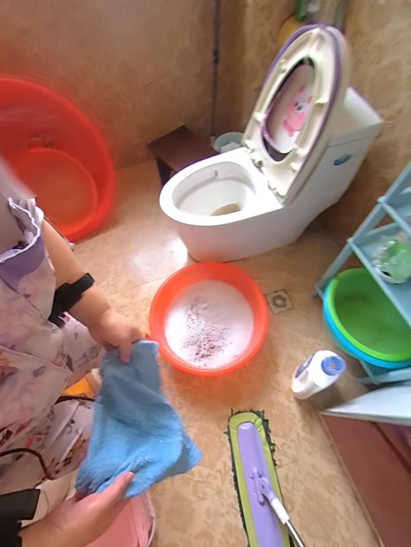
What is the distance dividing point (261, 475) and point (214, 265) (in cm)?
84.2

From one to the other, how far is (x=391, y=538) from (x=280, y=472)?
45.1 cm

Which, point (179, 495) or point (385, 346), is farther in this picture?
point (385, 346)

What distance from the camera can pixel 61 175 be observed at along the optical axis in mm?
1417

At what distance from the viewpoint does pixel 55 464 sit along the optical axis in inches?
19.11

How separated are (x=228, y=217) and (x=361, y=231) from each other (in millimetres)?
460

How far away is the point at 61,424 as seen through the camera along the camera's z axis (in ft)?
1.703

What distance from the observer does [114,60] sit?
125.2 cm

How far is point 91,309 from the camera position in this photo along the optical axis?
17.04 inches

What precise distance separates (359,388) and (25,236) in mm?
1260

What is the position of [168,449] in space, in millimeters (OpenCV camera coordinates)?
(-69, 328, 479)

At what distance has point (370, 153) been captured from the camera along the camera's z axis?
1.042 metres

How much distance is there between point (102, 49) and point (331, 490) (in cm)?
206.8

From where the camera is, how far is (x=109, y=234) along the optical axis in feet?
5.048

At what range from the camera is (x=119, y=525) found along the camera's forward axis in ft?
2.410

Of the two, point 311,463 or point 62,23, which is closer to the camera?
point 311,463

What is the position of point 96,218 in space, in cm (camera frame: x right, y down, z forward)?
(-64.1, -32.4, 150.6)

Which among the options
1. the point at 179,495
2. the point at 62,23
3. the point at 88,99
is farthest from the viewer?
the point at 88,99

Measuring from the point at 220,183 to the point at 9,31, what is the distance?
3.456ft

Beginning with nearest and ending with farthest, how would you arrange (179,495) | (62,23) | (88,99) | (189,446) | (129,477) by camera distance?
(129,477) → (189,446) → (179,495) → (62,23) → (88,99)

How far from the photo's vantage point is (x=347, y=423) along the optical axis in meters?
1.090

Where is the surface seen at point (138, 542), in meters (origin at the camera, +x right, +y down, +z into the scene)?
(-0.189, 0.756, 0.721)

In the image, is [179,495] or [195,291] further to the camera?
[195,291]
